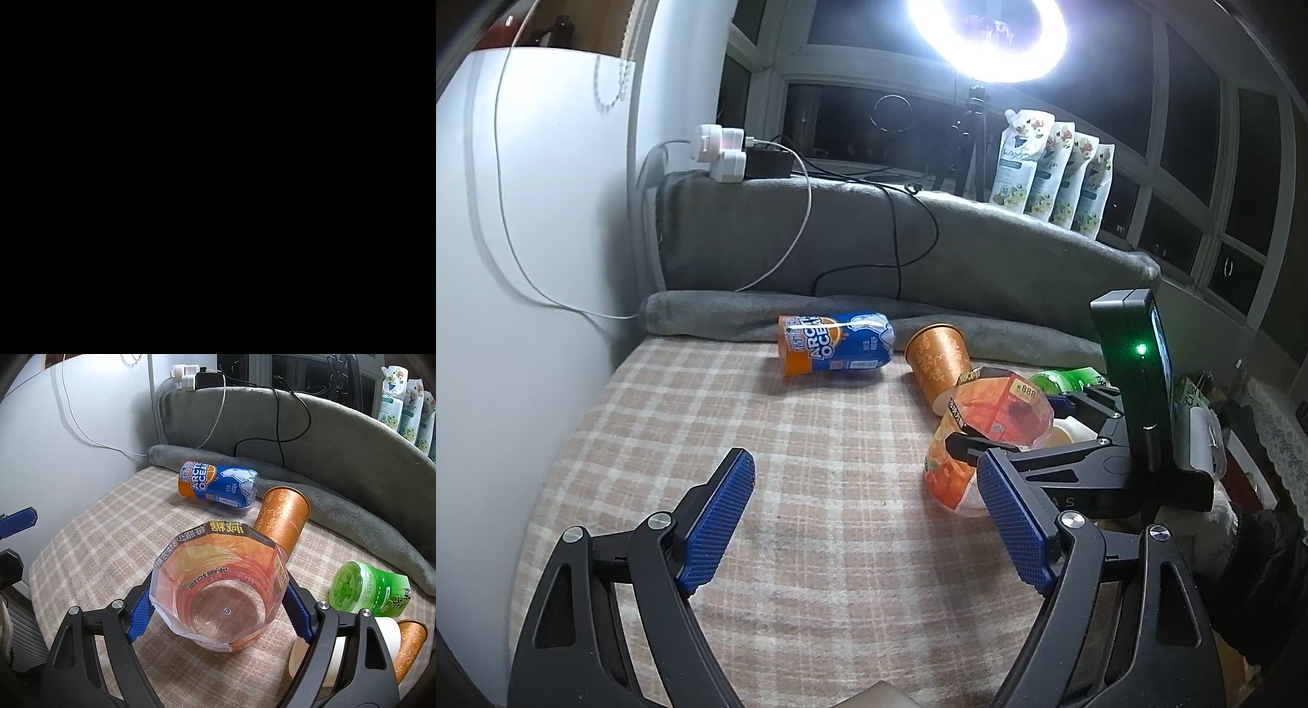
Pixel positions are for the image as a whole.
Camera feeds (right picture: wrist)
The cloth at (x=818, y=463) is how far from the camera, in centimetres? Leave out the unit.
27.1
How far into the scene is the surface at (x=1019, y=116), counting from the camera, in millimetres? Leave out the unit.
466
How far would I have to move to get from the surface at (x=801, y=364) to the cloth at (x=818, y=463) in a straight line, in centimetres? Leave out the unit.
10.7
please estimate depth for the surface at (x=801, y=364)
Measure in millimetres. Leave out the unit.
335
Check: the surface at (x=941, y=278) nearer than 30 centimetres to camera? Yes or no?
no
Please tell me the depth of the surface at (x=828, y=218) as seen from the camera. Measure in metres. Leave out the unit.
0.379
